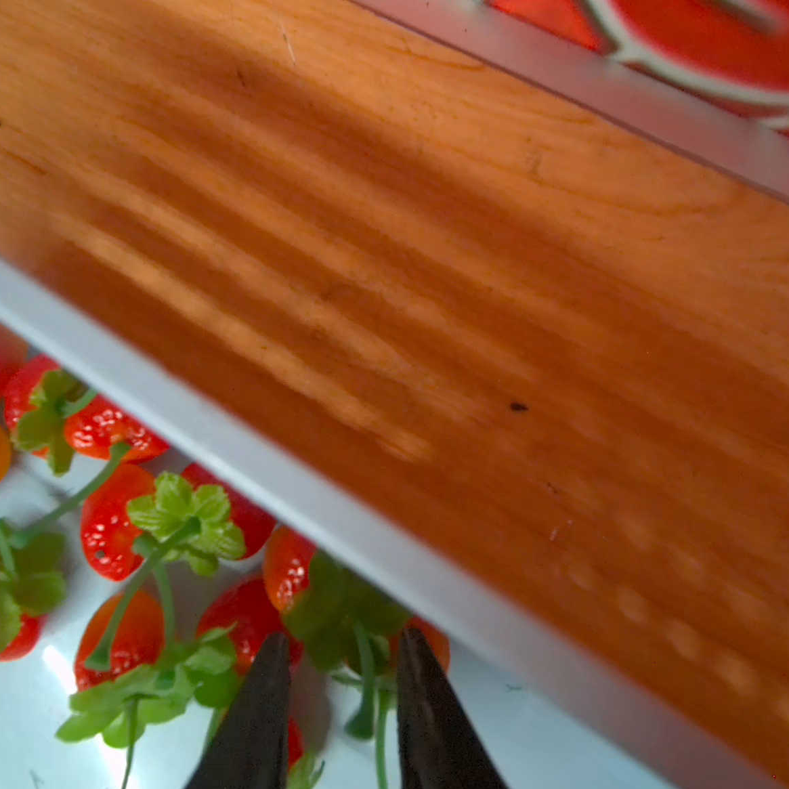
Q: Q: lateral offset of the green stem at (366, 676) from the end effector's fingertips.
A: Right 0.4cm
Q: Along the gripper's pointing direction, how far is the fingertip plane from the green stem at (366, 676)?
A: 0.5cm
